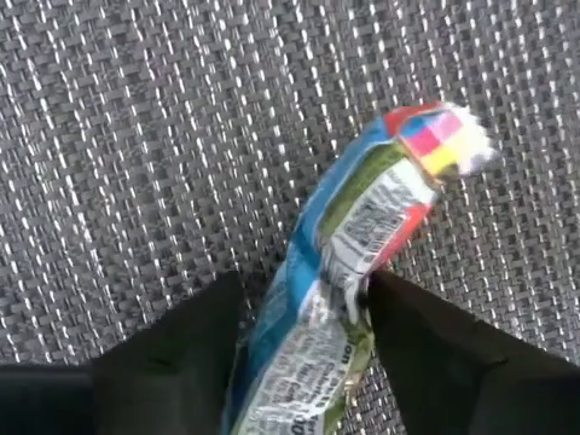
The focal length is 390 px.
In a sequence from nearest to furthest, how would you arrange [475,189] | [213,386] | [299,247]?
[213,386] → [299,247] → [475,189]

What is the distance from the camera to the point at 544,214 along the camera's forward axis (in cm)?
12.5

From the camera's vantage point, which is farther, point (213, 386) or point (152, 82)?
point (152, 82)

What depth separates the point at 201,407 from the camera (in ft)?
0.194

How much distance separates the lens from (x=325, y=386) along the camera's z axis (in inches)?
3.43

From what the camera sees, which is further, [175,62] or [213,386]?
[175,62]

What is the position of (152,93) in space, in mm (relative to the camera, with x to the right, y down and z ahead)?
(-38, -34, 105)

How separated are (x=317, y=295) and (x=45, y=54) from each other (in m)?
0.095

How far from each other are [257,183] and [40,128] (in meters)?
0.060

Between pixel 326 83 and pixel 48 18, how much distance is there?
0.077m

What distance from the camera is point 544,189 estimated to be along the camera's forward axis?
0.125 m

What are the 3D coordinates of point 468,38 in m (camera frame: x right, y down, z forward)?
(0.053, -0.053, 0.119)

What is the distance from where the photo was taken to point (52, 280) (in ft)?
0.339

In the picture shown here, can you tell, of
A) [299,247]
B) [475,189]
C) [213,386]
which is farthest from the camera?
[475,189]

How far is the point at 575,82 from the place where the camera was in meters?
0.125

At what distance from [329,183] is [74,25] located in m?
0.080

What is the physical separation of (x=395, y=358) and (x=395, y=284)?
1.8 centimetres

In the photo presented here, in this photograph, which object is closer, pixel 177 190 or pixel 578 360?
pixel 177 190

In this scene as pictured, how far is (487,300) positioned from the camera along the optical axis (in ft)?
0.405

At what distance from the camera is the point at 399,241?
3.39 inches

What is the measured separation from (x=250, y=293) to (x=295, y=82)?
0.061 metres

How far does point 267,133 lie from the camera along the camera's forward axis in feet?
0.363

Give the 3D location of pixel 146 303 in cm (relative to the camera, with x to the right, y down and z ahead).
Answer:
(-4.0, 2.4, 10.7)
